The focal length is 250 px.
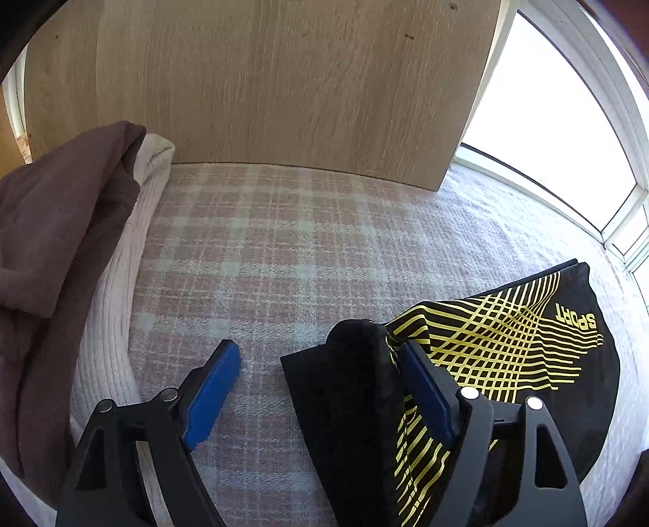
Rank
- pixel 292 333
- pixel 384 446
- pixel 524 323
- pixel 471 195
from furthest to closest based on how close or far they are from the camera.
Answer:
1. pixel 471 195
2. pixel 524 323
3. pixel 292 333
4. pixel 384 446

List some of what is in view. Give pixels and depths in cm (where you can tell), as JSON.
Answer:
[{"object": "wooden panel", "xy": [264, 81], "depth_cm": 15.6}, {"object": "white ribbed pillow", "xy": [121, 283], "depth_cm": 10.1}, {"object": "word SPORT", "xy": [576, 318]}, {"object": "brown blanket", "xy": [53, 243]}, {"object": "bright window", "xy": [547, 134]}, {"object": "plaid bedcover", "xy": [264, 251], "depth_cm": 15.6}]

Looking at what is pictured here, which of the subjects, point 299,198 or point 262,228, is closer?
point 262,228

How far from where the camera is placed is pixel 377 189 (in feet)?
0.723

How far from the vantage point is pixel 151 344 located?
0.107 meters

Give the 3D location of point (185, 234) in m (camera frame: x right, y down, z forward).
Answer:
(-0.093, -0.026, 0.153)

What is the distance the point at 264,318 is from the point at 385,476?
0.097m

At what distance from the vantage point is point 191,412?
0.205 feet

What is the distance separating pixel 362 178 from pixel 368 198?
31mm

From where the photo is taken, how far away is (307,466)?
8.9cm

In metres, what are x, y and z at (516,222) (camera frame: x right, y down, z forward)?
(0.270, -0.069, 0.259)

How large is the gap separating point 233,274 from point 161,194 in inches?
4.37

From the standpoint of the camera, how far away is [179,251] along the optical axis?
0.144 m

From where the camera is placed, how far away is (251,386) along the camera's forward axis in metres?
0.108

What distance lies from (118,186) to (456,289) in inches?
8.62

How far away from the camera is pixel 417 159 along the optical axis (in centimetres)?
21.6

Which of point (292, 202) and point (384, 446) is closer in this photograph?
point (384, 446)

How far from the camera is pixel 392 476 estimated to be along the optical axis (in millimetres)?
67
